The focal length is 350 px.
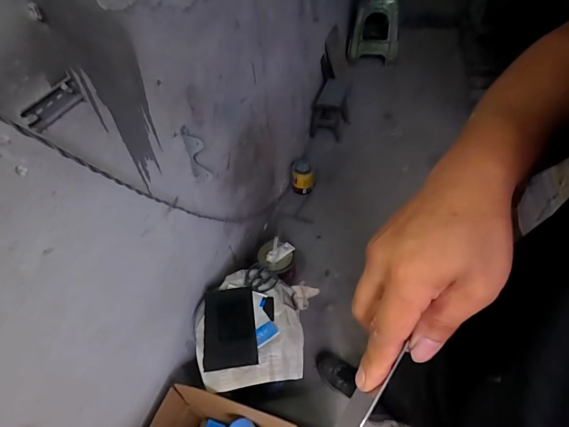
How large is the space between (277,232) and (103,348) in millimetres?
1080

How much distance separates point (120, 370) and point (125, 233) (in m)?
0.329

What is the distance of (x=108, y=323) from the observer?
29.19 inches

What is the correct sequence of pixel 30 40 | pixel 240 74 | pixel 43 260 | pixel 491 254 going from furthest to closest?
pixel 240 74 > pixel 43 260 > pixel 30 40 > pixel 491 254

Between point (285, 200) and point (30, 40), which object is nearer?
point (30, 40)

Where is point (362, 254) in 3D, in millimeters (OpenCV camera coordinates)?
(403, 212, 1818)

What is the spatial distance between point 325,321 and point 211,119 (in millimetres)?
920

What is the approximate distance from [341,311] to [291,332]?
0.528 m

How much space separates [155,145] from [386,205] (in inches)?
68.19

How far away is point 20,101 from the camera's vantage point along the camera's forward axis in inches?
18.34

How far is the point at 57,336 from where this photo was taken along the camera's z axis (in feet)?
2.031

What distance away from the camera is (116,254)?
0.728m

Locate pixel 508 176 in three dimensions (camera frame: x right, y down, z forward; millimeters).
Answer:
(133, -22, 210)

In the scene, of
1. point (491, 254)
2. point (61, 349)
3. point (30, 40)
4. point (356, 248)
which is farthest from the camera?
point (356, 248)

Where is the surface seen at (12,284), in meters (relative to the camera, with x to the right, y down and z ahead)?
(-0.394, 0.103, 0.509)

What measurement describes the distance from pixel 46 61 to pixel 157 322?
0.645 meters

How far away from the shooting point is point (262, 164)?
160.4 centimetres

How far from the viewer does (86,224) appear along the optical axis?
63.4 centimetres

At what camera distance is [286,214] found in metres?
1.862

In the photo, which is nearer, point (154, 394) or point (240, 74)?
point (154, 394)

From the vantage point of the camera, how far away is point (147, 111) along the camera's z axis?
28.66 inches

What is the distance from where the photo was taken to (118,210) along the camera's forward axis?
2.292 ft

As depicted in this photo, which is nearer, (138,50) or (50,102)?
(50,102)
